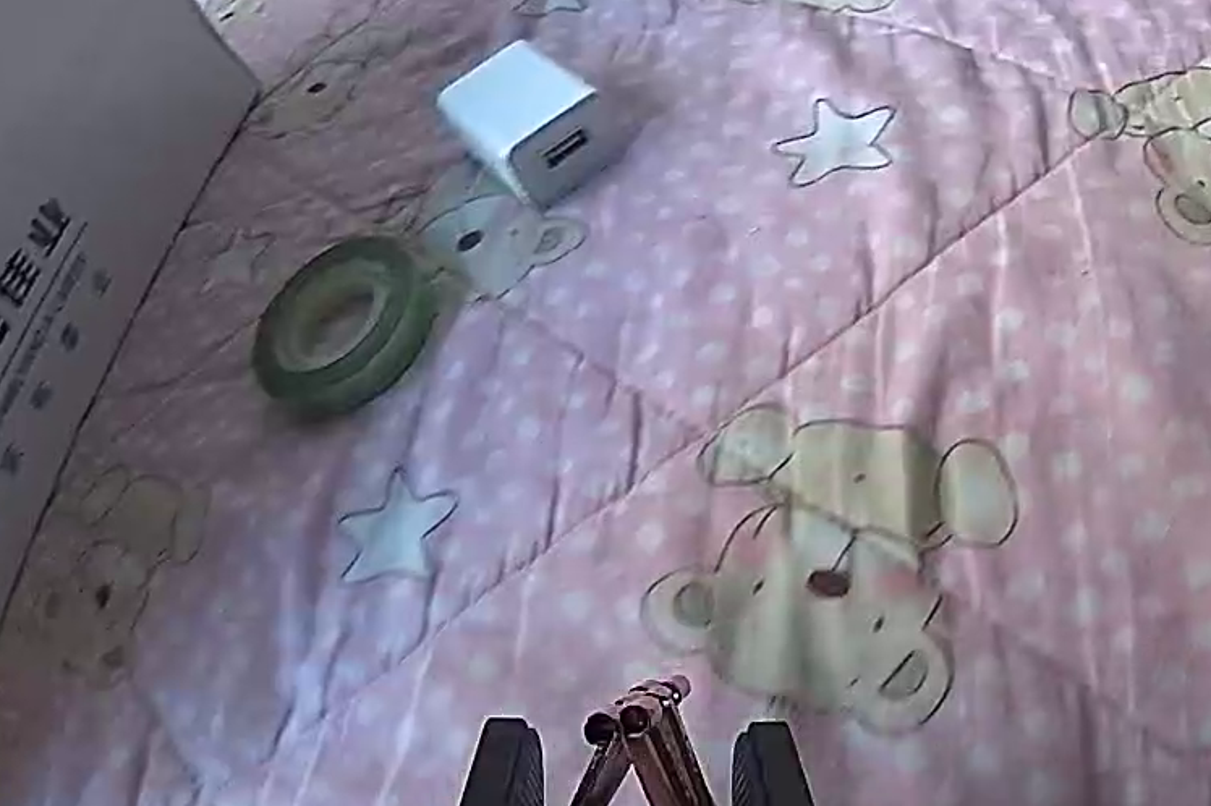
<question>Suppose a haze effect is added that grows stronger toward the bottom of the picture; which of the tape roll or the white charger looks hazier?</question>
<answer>The tape roll</answer>
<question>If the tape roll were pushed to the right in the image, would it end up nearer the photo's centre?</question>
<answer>Yes</answer>
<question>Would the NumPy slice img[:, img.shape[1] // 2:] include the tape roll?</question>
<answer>No</answer>
